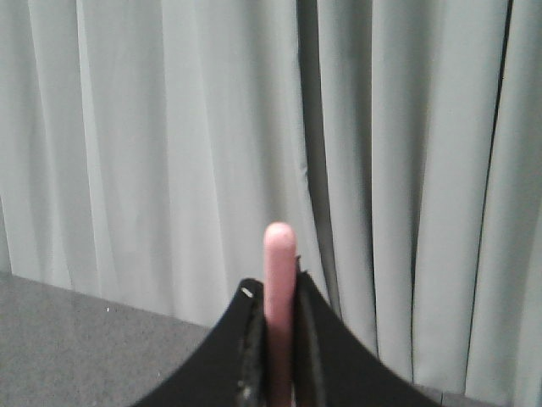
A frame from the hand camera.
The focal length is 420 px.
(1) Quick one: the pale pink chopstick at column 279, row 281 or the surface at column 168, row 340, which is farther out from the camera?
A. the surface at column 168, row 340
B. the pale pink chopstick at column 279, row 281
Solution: A. the surface at column 168, row 340
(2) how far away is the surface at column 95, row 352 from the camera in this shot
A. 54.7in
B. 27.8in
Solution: B. 27.8in
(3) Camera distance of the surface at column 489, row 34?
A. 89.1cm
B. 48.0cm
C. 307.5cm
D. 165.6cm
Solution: B. 48.0cm
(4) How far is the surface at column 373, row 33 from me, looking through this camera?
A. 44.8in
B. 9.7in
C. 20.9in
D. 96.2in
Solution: C. 20.9in
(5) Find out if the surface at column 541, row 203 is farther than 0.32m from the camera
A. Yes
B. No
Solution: A. Yes
